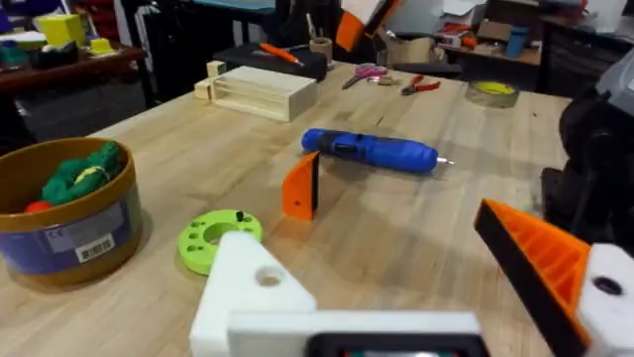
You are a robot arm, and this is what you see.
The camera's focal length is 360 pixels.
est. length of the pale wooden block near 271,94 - 0.210 meters
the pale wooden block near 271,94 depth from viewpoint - 0.681 meters
